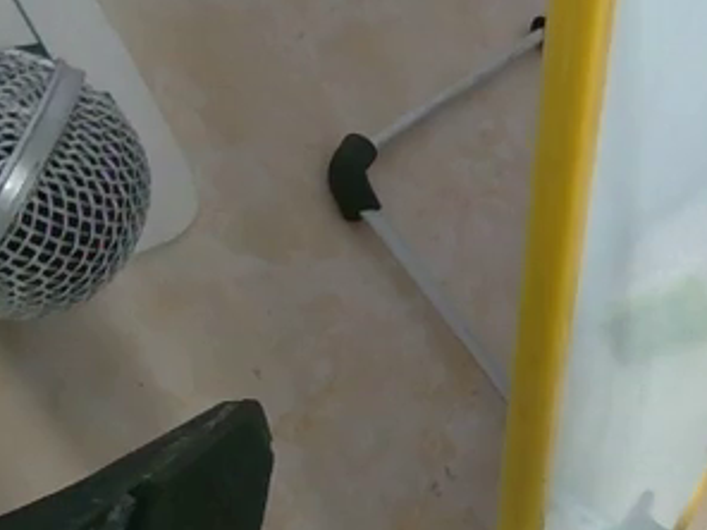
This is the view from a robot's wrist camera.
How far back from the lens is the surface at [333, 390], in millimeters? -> 270mm.
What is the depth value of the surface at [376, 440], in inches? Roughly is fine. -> 11in.
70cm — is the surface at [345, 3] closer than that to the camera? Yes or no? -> Yes.
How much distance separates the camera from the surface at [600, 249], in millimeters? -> 130mm.
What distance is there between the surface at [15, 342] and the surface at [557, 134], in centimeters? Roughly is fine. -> 15cm.
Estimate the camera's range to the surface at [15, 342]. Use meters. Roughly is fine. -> 0.23m.
